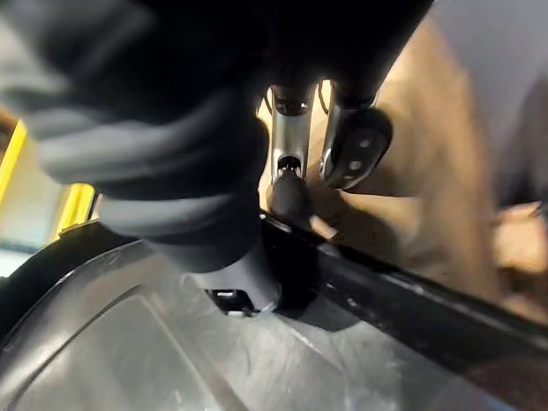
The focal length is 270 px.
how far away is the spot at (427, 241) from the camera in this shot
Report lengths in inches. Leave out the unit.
4.9

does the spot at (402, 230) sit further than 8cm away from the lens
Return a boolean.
True

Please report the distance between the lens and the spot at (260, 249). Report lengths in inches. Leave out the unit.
3.1

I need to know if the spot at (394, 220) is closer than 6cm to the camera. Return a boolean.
False

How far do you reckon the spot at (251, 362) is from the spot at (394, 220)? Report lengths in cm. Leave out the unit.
9.1

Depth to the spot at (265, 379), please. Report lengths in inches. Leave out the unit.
3.7

